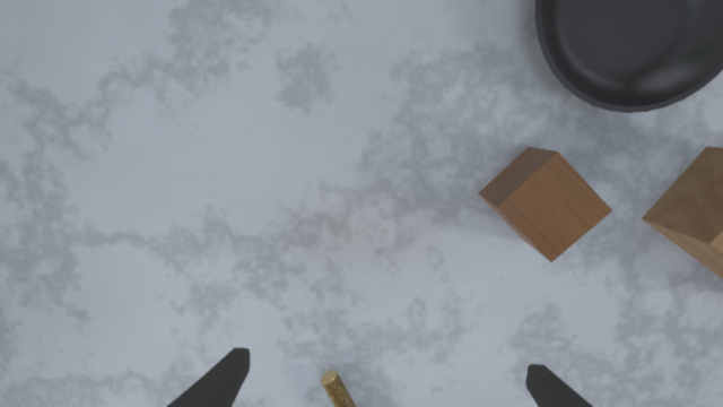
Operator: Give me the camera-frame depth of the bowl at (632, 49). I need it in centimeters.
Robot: 19.4cm from the camera.
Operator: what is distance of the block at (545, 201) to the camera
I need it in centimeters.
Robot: 18.2cm or so.
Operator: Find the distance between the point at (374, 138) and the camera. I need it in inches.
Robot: Around 8.3in.
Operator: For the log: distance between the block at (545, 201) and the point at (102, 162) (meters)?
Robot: Best guess: 0.245m.
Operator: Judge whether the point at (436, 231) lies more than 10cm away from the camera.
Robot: Yes
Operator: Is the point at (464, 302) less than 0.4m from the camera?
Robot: Yes
